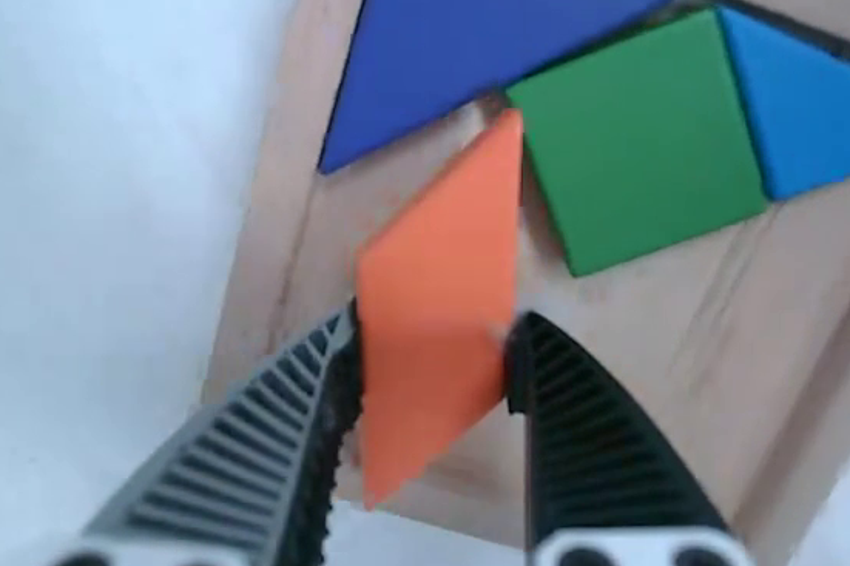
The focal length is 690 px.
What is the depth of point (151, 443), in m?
0.145
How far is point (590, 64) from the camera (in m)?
0.110
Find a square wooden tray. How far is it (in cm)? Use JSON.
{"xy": [761, 336], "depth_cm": 13.3}
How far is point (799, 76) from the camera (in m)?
0.108
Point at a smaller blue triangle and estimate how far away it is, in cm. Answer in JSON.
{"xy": [827, 121], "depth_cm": 11.0}
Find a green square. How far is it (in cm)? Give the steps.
Position in the image: (634, 128)
Endpoints: (540, 180), (742, 108)
Size in the image = sqrt((742 - 540)^2 + (180 - 108)^2) = 214 px
True size ≈ 3.3 cm
Distance from the camera = focal length * true size / size in the image = 690 * 3.3 / 214 = 10.6 cm
